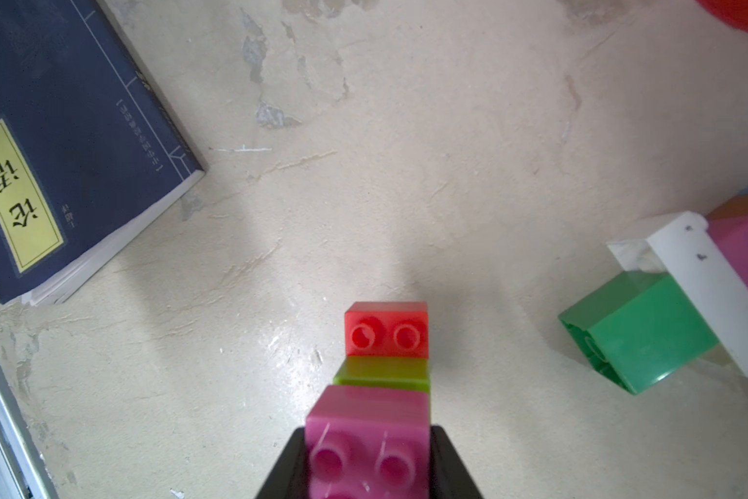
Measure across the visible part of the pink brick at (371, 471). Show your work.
Real size ≈ 2.9 cm
Edges: (310, 470), (428, 472)
Size in the image = √((428 − 310)² + (472 − 470)²) = 118 px
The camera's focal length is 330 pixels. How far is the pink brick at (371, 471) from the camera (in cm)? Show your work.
Distance = focal length × real size / size in the image = 330 × 2.9 / 118 = 8.1 cm
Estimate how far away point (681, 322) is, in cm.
13.2
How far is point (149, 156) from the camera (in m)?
0.195
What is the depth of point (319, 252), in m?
0.190
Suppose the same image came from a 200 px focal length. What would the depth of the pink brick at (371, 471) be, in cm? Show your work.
Distance = focal length × real size / size in the image = 200 × 2.9 / 118 = 4.9 cm
